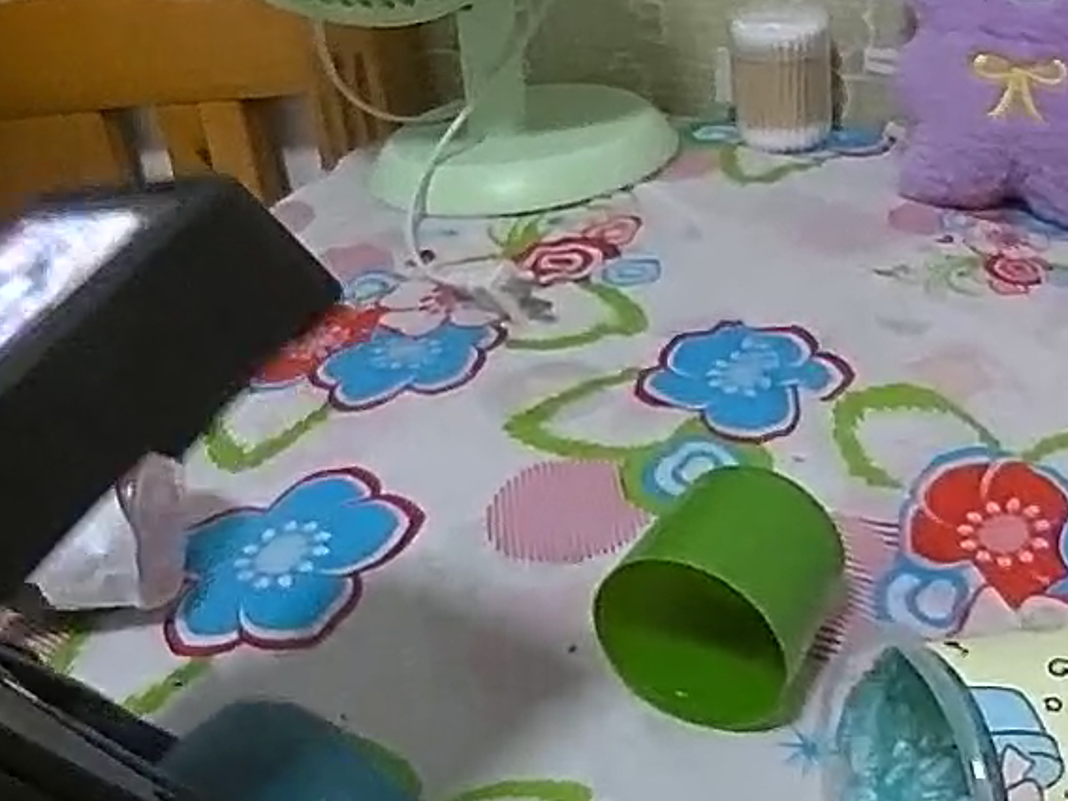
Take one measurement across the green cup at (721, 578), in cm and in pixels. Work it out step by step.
Physical size ≈ 6.8 cm
Edges: (668, 712), (766, 468)
Apparent size = √((766 - 668)² + (712 - 468)²) = 263 px
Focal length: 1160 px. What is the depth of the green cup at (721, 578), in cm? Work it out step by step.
Distance = focal length · physical size / apparent size = 1160 · 6.8 / 263 = 30.0 cm
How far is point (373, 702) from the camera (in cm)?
30.9
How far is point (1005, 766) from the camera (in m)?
0.20
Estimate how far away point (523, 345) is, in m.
0.46
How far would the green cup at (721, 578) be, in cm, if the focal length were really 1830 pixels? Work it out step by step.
Distance = focal length · physical size / apparent size = 1830 · 6.8 / 263 = 47.3 cm
